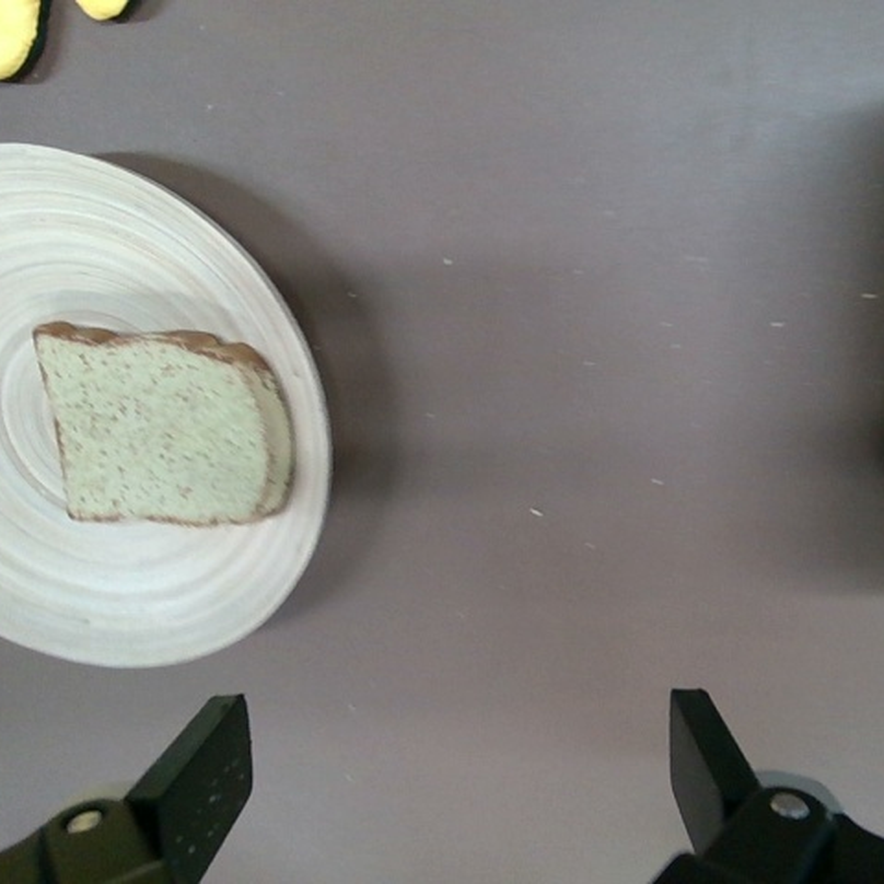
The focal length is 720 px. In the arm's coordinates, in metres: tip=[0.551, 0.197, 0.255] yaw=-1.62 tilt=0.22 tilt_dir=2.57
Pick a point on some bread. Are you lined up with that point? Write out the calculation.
Bread: pixel (174, 422)
Going straight down, the gripper lands at: (532, 414)
Offset right in the picture ≈ -0.196 m
Offset up in the picture ≈ 0.001 m
Picture right, in the arm's axes = (cos(yaw), sin(yaw)) = (cos(-1.62), sin(-1.62)) = (-0.049, -0.999)
Picture up, in the arm's axes = (-sin(yaw), cos(yaw)) = (0.999, -0.049)
Move = offset right · picture right + offset up · picture up = -0.196 · (-0.049, -0.999) + 0.001 · (0.999, -0.049) = (0.011, 0.196) m
Target = tip + move = (0.551, 0.197) + (0.011, 0.196) = (0.562, 0.393) m
Length of the move = √(0.011² + 0.196²) = 0.196 m
Lined up (within 0.02 m)? 0.196 ≥ 0.02, so no
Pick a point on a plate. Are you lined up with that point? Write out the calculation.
Plate: pixel (34, 234)
Going straight down, the gripper lands at: (532, 414)
Offset right in the picture ≈ -0.264 m
Offset up in the picture ≈ 0.101 m
Picture right, in the arm's axes = (cos(yaw), sin(yaw)) = (cos(-1.62), sin(-1.62)) = (-0.049, -0.999)
Picture up, in the arm's axes = (-sin(yaw), cos(yaw)) = (0.999, -0.049)
Move = offset right · picture right + offset up · picture up = -0.264 · (-0.049, -0.999) + 0.101 · (0.999, -0.049) = (0.114, 0.259) m
Target = tip + move = (0.551, 0.197) + (0.114, 0.259) = (0.665, 0.456) m
Length of the move = √(0.114² + 0.259²) = 0.283 m
Lined up (within 0.02 m)? 0.283 ≥ 0.02, so no
